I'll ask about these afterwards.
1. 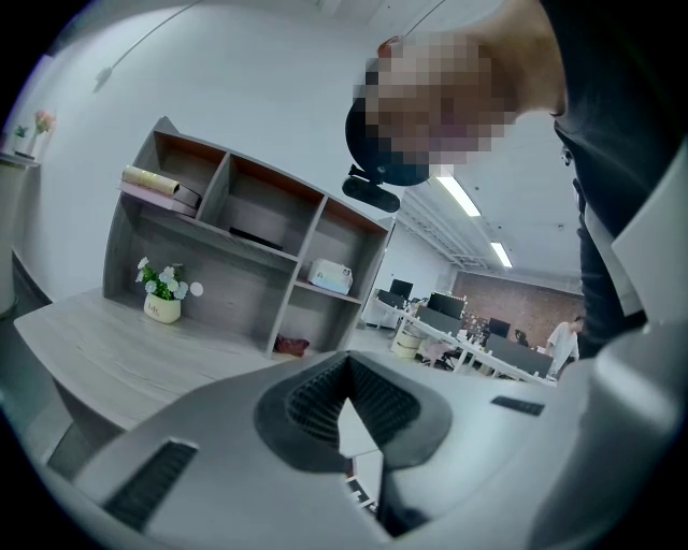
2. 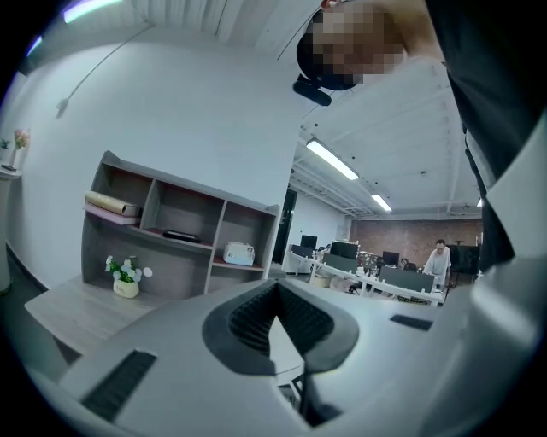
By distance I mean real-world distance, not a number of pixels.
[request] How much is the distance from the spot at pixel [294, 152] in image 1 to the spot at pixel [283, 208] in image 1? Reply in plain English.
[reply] A straight line from the spot at pixel [294, 152] in image 1 to the spot at pixel [283, 208] in image 1 would be 21.7 centimetres long.
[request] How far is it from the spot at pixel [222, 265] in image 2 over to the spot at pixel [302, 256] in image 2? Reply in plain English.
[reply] Going straight from the spot at pixel [222, 265] in image 2 to the spot at pixel [302, 256] in image 2 covers 292.5 centimetres.
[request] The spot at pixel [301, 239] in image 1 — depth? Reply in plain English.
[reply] The camera is separated from the spot at pixel [301, 239] in image 1 by 54.8 centimetres.
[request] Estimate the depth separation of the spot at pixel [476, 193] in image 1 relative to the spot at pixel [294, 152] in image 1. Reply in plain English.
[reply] The spot at pixel [476, 193] in image 1 is farther from the camera than the spot at pixel [294, 152] in image 1 by 138.2 centimetres.
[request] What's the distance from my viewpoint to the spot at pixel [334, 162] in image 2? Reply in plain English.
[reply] From the lens, the spot at pixel [334, 162] in image 2 is about 177.6 centimetres away.
